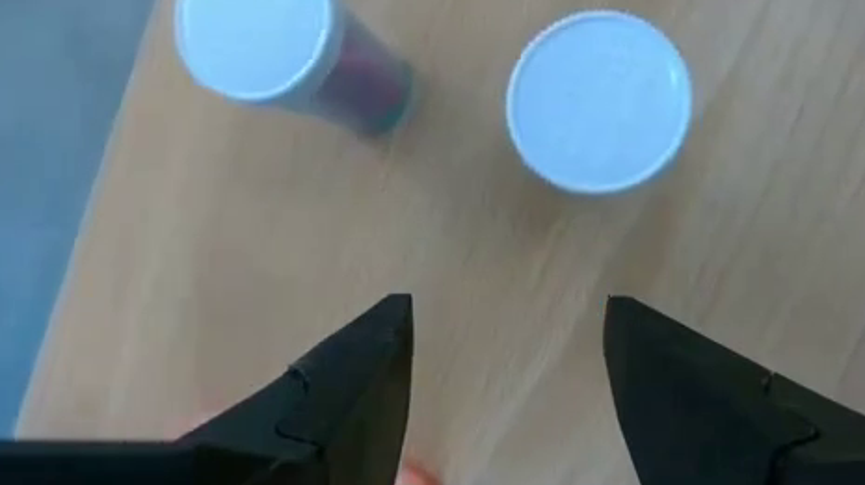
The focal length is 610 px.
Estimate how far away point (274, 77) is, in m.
0.093
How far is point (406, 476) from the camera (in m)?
0.150
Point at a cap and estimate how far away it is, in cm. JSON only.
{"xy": [599, 91], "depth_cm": 8.8}
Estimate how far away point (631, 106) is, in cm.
8.7
